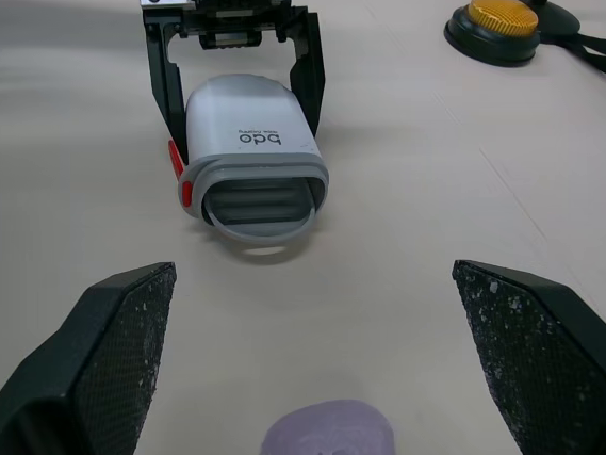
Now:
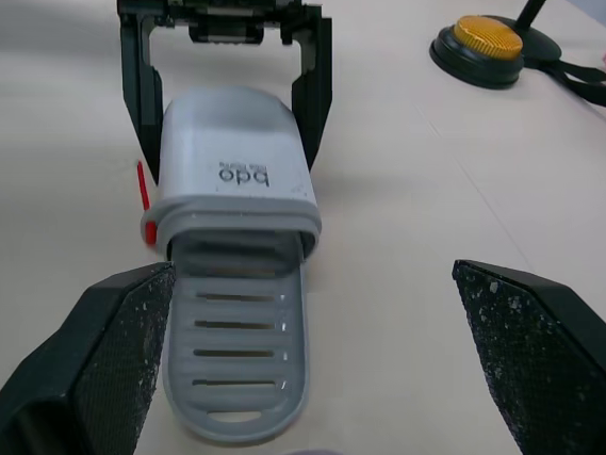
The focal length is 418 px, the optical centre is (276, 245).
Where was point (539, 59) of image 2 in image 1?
[556, 34]
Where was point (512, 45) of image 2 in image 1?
[528, 21]
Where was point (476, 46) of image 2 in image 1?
[490, 25]
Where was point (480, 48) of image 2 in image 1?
[495, 26]
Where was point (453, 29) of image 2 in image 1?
[467, 9]
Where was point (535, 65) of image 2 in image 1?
[552, 40]
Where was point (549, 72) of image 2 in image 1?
[566, 47]
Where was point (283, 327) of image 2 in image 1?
moved
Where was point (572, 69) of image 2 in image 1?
[591, 42]
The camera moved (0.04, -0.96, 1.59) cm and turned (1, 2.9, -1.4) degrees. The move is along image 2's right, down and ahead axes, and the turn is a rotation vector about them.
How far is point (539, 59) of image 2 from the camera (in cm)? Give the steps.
In image 1: (556, 34)
Lens distortion: small
Corrected for the turn = (556, 34) rotated by (-1, -2.9, 1.4) degrees = (529, 56)
Shift in x = 529 - 539 = -10 px
Pixels from centre = 529 - 276 = 253 px
Depth = (focal length * move right - pixels from centre * move ahead) / shift = (418 * 0.04 - 253 * 1.59) / (-10) = (16.72 - 402.27) / (-10) = -385.55 / (-10) = 38.6 cm
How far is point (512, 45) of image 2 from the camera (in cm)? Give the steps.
In image 1: (528, 21)
Lens distortion: small
Corrected for the turn = (528, 21) rotated by (-1, -2.9, 1.4) degrees = (503, 42)
Shift in x = 503 - 512 = -9 px, too small to triangulate
Estimated depth: about 34.5 cm
